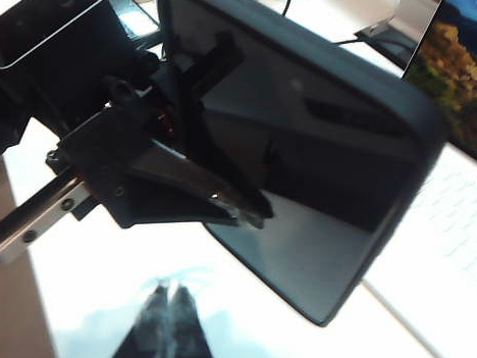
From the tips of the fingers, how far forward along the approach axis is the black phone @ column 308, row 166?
4 centimeters
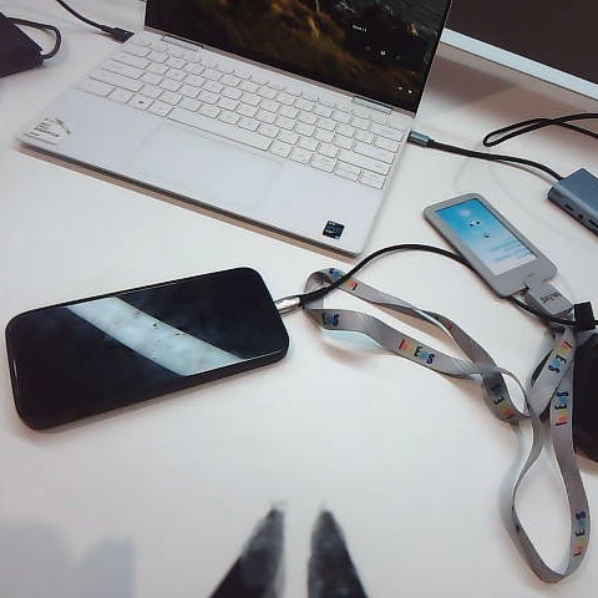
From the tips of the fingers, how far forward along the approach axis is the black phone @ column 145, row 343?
23 centimeters
